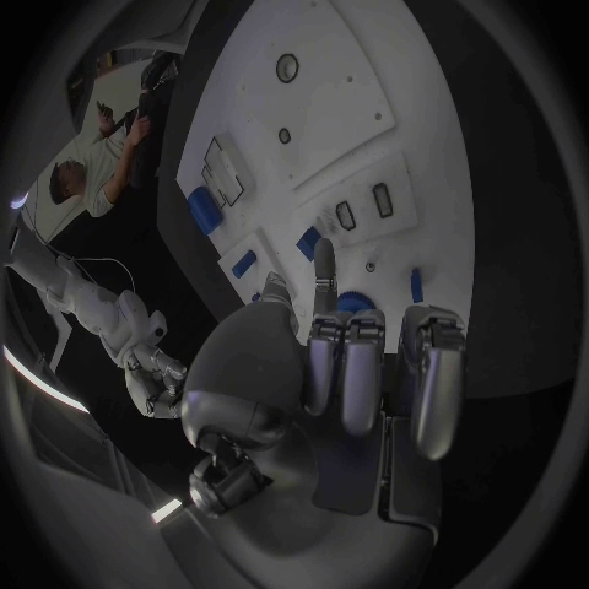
[request] Between the spot at pixel [356, 284] and the small peg at [307, 242], how far is it, in mm? No need to be exact. Format: JSON
[reply] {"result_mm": 80}
[request] Which is nearest the camera out of the small peg at [307, 242] and the board at [333, 112]? Format: JSON
[reply] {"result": "board"}
[request] which one is more distant the spot at pixel [435, 275] or the spot at pixel [192, 165]
Format: JSON
[reply] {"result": "spot at pixel [192, 165]"}
[request] Checking: how far is the spot at pixel [426, 221] from my camera right now, in mm? No need to be exact. Format: JSON
[reply] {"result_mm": 116}
